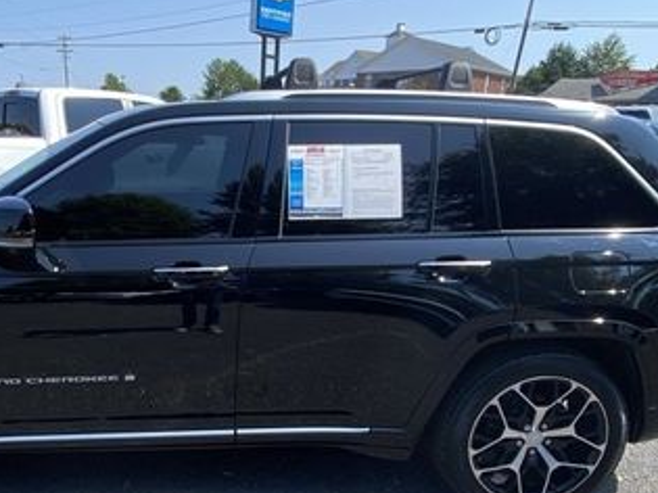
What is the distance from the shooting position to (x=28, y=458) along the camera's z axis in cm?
318

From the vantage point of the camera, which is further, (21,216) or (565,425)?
(565,425)

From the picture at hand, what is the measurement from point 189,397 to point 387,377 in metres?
0.87

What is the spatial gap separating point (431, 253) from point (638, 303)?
958 millimetres

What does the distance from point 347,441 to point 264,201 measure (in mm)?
1143

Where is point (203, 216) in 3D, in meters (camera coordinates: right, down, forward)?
(-0.53, -0.12, 2.77)

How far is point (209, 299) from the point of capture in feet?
8.83

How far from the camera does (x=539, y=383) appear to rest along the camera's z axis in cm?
312

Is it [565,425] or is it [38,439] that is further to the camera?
[565,425]

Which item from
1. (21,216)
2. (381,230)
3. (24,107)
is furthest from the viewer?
(24,107)

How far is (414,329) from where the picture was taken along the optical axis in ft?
9.51

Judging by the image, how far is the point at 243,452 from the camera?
3446 mm

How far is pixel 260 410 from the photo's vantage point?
2.88 metres

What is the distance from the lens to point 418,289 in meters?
2.86

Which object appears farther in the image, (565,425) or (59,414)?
(565,425)

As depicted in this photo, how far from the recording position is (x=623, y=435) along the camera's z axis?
3.19 m

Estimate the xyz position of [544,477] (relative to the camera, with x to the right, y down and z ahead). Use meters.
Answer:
(0.98, 1.07, 3.14)

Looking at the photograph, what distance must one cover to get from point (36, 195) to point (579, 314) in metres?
2.37

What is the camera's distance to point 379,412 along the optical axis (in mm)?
2969

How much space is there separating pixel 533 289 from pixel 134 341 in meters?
1.71

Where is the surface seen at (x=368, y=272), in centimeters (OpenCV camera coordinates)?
(15, 12, 281)

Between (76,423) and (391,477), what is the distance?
163 cm

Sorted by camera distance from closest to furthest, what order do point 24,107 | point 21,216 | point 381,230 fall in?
point 21,216
point 381,230
point 24,107
